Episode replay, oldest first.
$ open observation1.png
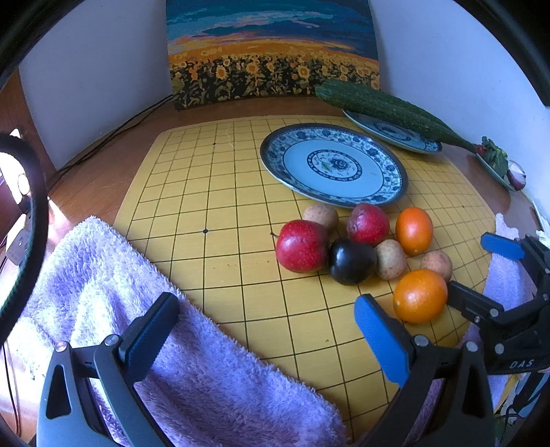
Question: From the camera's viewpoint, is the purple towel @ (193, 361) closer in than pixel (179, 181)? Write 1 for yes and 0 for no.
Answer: 1

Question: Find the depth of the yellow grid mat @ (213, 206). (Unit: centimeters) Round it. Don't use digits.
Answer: sixteen centimetres

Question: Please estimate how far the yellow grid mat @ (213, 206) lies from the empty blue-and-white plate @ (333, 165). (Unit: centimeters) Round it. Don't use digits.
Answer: twelve centimetres

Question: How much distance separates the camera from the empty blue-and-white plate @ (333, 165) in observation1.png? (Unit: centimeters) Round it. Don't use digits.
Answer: nineteen centimetres

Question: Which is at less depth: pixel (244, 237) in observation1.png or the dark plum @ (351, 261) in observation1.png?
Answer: the dark plum @ (351, 261) in observation1.png

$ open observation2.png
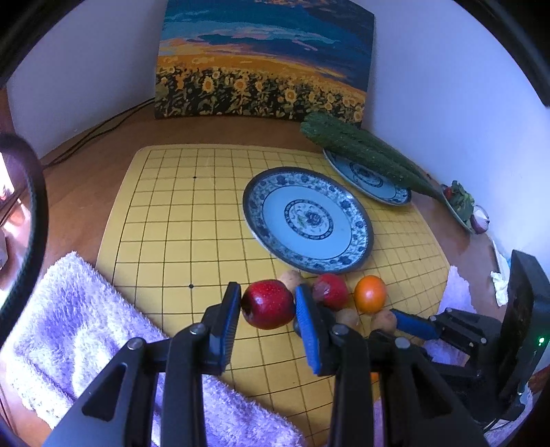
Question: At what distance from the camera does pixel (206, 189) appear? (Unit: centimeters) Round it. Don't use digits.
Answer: twenty-two centimetres

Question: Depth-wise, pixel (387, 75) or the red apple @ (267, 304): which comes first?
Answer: the red apple @ (267, 304)

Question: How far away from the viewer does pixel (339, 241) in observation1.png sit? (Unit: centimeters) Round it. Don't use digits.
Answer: eleven centimetres

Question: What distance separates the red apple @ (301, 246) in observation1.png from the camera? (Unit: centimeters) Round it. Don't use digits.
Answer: eleven centimetres

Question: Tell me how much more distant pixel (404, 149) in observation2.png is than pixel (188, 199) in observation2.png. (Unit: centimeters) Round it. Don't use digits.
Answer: twenty-eight centimetres

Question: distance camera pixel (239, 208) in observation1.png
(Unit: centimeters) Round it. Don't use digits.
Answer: sixteen centimetres

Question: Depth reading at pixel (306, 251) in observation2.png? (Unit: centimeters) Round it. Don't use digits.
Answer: twenty centimetres

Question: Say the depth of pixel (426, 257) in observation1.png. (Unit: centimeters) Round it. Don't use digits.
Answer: eleven centimetres

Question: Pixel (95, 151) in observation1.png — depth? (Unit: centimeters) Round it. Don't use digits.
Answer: twenty-eight centimetres

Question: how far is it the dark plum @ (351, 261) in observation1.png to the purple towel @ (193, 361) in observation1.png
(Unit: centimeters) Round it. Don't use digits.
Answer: ten centimetres

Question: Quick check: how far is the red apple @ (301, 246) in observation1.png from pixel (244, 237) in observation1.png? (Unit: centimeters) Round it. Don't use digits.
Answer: five centimetres

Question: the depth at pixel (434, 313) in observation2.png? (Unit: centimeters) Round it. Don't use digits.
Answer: eighteen centimetres

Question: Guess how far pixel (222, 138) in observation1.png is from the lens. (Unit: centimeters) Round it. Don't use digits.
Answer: twenty-four centimetres

